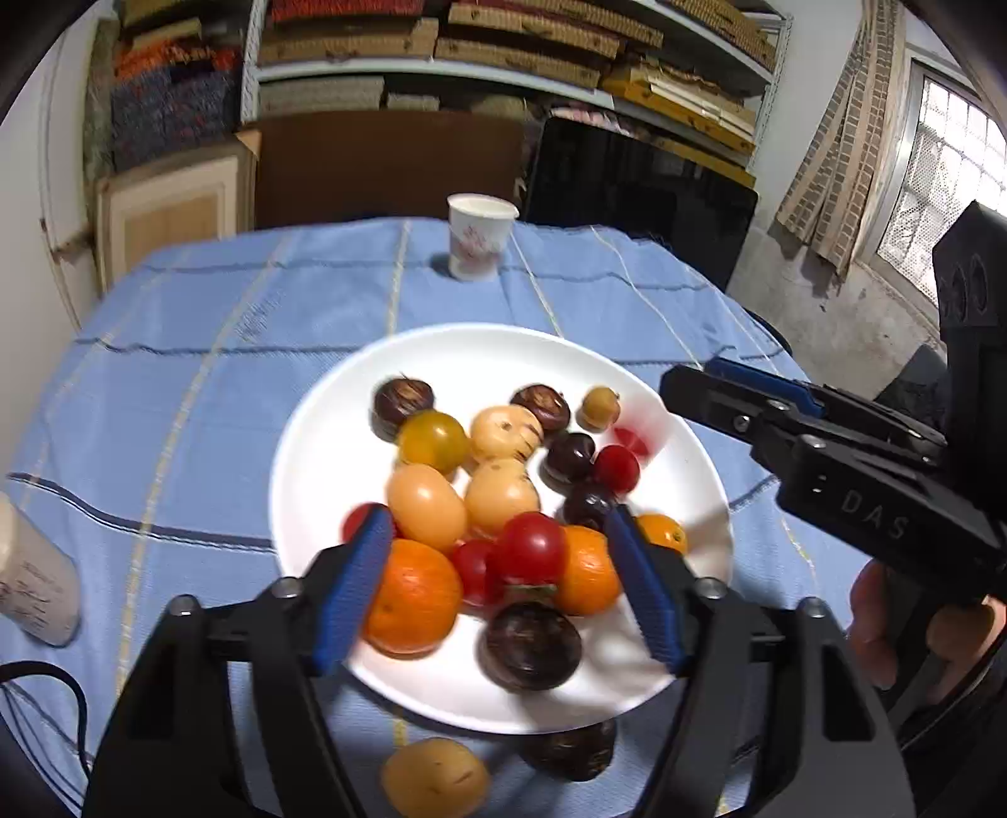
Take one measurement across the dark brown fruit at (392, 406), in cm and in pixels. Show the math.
Physical span ≈ 3.8 cm
Edge pixels: (374, 421), (425, 382)
Span in pixels = sqrt((425 - 374)^2 + (421 - 382)^2) = 64 px
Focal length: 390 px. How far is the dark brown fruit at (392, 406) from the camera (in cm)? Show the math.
Distance = focal length * physical span / span in pixels = 390 * 3.8 / 64 = 23.2 cm
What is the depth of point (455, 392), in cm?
26.0
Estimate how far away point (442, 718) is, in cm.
10.6
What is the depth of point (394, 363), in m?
0.243
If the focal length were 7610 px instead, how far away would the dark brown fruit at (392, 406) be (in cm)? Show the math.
Distance = focal length * physical span / span in pixels = 7610 * 3.8 / 64 = 451.8 cm
